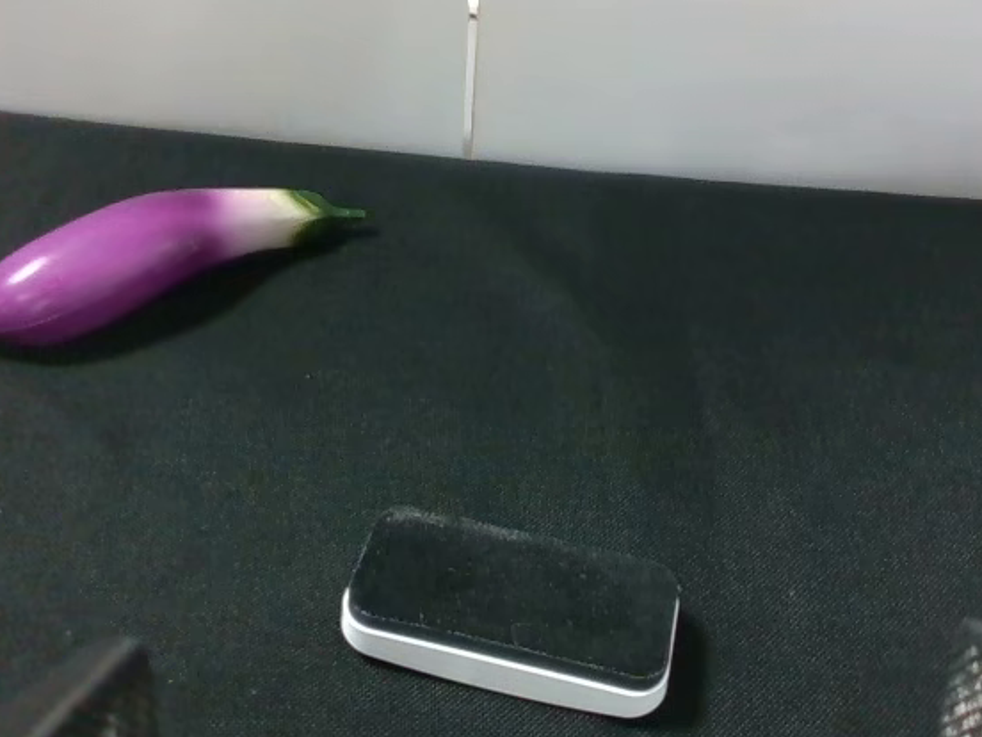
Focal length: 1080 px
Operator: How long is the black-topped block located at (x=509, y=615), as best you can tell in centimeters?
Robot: 12.3
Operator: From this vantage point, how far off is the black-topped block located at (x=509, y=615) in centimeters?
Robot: 40.6
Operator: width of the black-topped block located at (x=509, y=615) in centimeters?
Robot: 6.1
